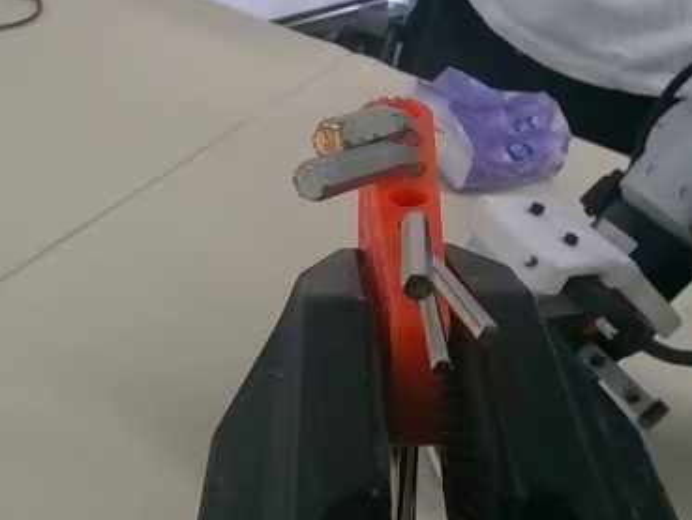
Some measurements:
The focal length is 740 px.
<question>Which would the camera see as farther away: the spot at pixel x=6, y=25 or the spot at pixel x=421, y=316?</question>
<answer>The spot at pixel x=6, y=25.</answer>
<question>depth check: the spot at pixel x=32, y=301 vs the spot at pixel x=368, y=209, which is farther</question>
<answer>The spot at pixel x=32, y=301.</answer>
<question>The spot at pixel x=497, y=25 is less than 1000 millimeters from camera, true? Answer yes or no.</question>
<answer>Yes.</answer>
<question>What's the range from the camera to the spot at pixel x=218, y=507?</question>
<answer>Around 64 millimeters.</answer>
